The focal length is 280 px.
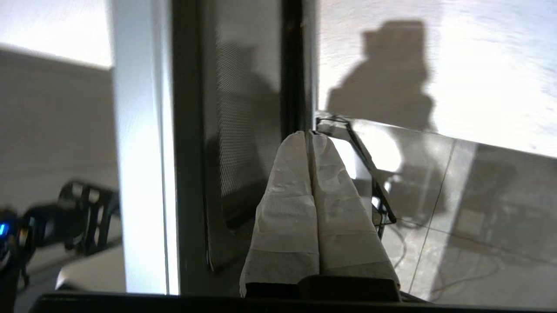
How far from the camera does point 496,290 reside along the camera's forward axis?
1044mm

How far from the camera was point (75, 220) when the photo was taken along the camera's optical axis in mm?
540

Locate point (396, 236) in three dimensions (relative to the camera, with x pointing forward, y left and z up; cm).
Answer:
(116.5, -48.3, -32.8)

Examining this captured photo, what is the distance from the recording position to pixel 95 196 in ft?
1.871

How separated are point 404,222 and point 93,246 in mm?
1058

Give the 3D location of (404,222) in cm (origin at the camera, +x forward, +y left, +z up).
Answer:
(114.2, -50.5, -26.6)

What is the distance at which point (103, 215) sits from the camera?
56.9 centimetres

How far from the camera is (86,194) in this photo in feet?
1.868

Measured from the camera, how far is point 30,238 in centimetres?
47.9

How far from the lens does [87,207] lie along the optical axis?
22.05 inches

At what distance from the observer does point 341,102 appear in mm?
355

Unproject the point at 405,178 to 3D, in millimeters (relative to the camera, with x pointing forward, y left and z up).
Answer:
(1116, -500, -85)

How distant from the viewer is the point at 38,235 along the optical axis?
48.5 cm
